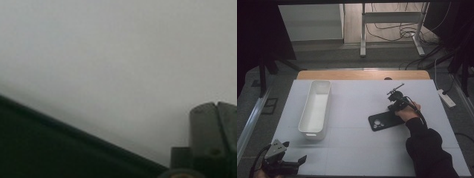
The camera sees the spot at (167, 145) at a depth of 11.1 cm.
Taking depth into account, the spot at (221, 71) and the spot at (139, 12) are 3.9 cm apart.
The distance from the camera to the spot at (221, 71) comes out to 11.3 cm.
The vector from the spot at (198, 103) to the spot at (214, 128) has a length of 3.2 cm.
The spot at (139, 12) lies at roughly 12.5 cm from the camera.
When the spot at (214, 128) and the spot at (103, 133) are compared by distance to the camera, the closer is the spot at (214, 128).
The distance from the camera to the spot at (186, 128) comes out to 11.1 cm.
